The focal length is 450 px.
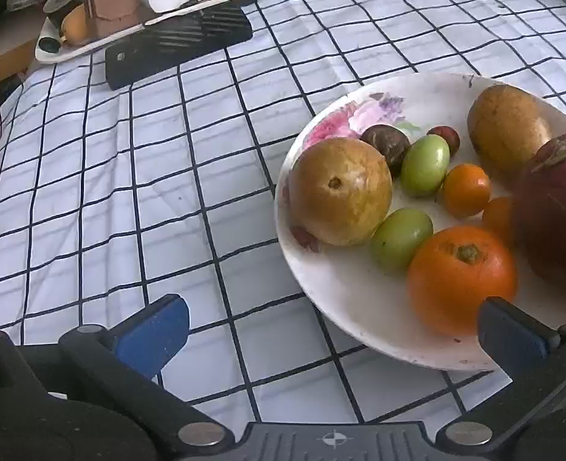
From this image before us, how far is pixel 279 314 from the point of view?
0.786 feet

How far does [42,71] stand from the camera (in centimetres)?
42.6

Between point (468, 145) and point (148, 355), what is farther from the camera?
point (468, 145)

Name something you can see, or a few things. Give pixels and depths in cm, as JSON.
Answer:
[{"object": "plate", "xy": [337, 288], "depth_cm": 22.6}]

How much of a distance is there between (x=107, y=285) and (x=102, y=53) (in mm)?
280

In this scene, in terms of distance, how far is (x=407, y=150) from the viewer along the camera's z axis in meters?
0.26

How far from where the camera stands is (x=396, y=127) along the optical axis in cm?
28.7

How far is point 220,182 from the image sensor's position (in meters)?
0.30

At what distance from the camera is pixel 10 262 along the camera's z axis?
29.0 centimetres

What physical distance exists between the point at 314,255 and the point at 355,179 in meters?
0.05

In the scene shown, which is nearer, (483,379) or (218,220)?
(483,379)

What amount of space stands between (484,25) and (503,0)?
64 millimetres

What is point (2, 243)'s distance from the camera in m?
0.30

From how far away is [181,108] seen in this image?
0.35 metres

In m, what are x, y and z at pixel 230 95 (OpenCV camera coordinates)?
(-0.044, -0.107, 0.350)

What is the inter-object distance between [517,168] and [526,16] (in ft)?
0.77

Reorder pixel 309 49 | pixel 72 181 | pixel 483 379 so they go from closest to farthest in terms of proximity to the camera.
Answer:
1. pixel 483 379
2. pixel 72 181
3. pixel 309 49

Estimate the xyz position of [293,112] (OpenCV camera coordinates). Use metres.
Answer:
(0.007, -0.087, 0.327)
